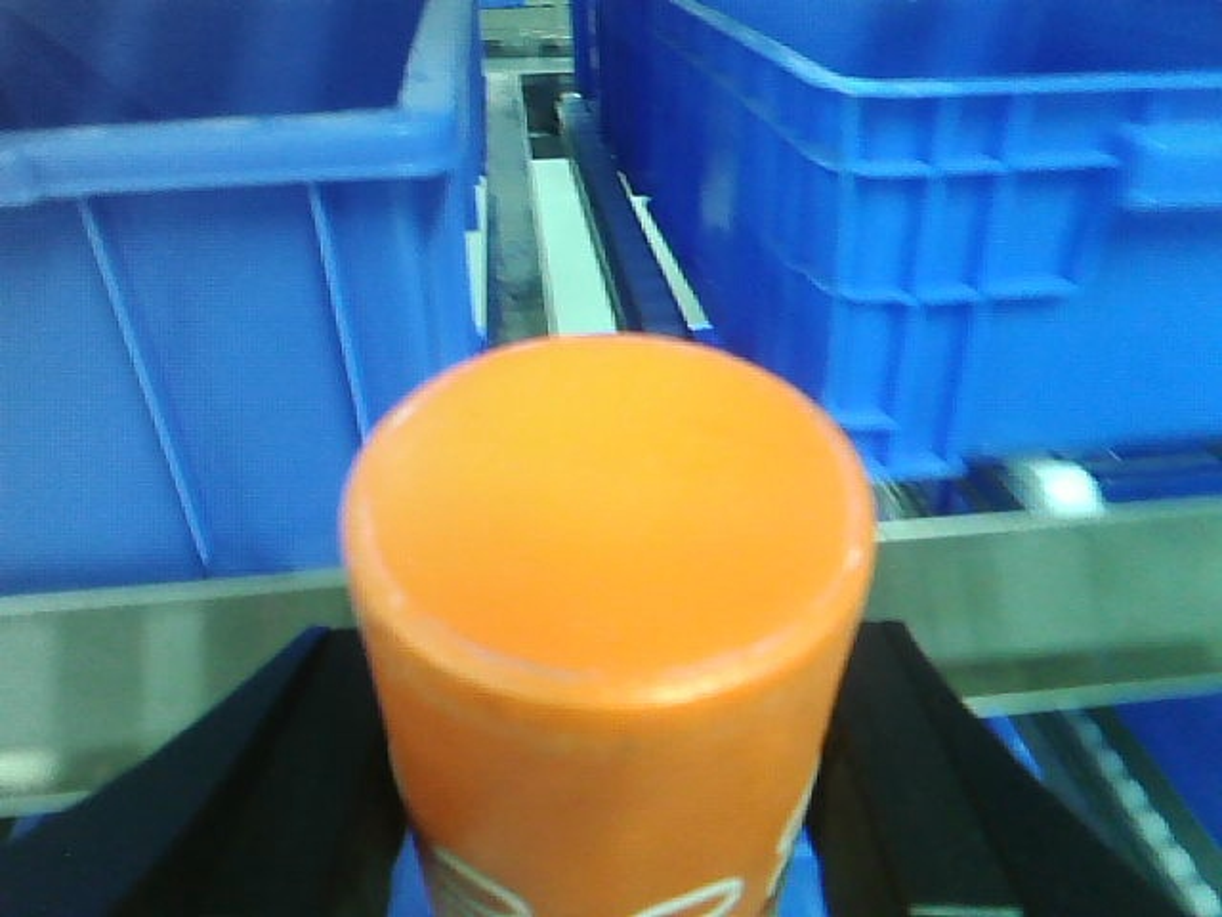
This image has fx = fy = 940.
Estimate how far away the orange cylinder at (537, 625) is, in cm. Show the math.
Real size: about 4.0 cm
Edges: (359, 625), (858, 625)
Apparent size = 858 - 359 = 499 px
Distance = focal length * real size / apparent size = 940 * 4.0 / 499 = 7.5 cm
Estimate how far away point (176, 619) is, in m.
0.320
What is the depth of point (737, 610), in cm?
7.2
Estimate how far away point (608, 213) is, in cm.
68.2
